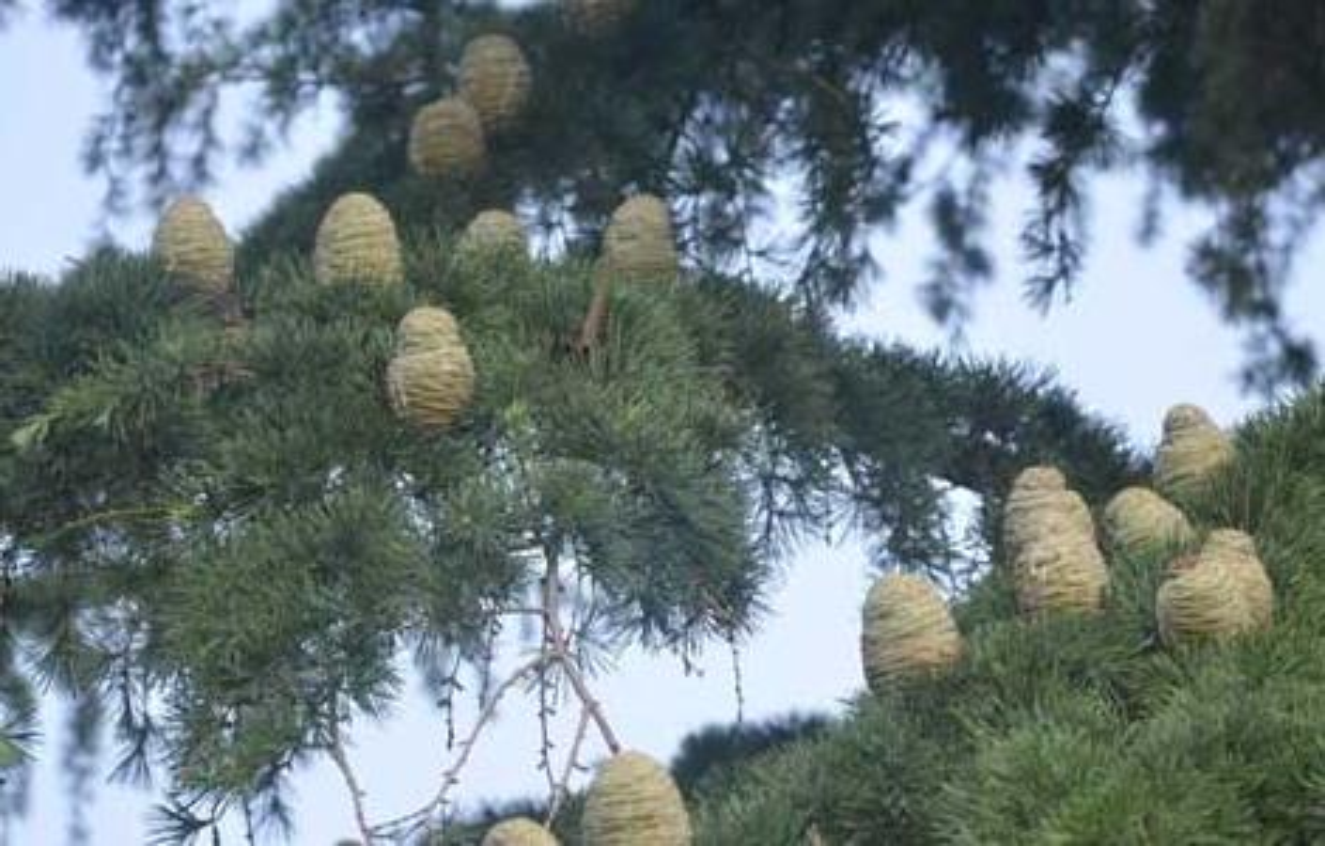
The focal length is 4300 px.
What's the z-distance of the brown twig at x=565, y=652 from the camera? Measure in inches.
approximately 122.8 inches
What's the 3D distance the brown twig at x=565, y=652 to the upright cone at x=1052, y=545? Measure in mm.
approximately 366 millimeters
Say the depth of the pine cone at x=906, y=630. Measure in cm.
approximately 308.3 centimeters
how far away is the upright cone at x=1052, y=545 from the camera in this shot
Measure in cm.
approximately 315.0 centimeters
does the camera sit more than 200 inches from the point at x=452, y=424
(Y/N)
N
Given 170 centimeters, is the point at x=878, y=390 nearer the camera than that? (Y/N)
N
